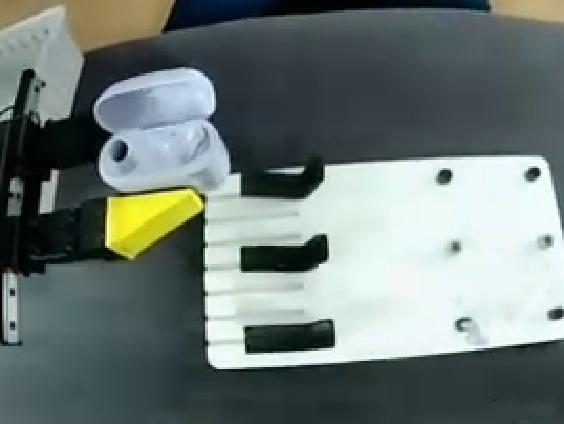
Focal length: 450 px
What is the distance between the camera and the surface at (541,364)? A rough figure will do. Answer: 29 cm.
How far does the surface at (300,231) sit from the surface at (158,131)? A rough figure will do. Answer: 20 cm.
Roughly how far is the surface at (407,34) from the surface at (124,131) in the actual scene? A rough figure will do. Answer: 34 cm.
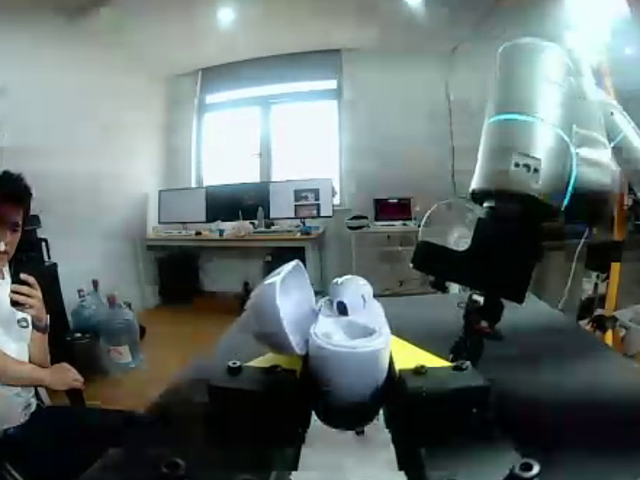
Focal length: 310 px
What is the distance between the camera and the surface at (453,76)? A rough figure will do. Answer: 253 cm.
How far does the surface at (453,76) sit from the surface at (304,161)? A rough figure will do. Answer: 178 cm.
Roughly how far is the surface at (483,315) from the surface at (508,7) in the actual scene? A rough figure will do. Answer: 286 cm.
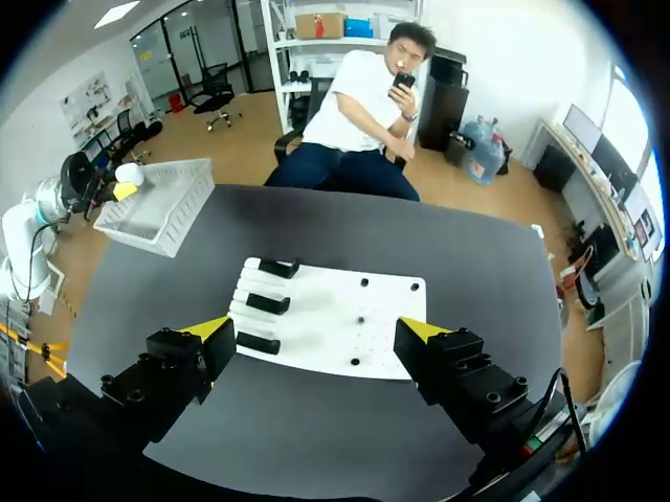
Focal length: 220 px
What is the distance between the camera and the surface at (471,223)? A rough figure will do. Answer: 39 cm.
How far does the surface at (176,214) sit from the surface at (314,181)? A rough figure will do. Answer: 59 cm.
Roughly how far is the surface at (444,302) from the surface at (362,408) in the actual scene? A rough figure will do. Answer: 20 cm.
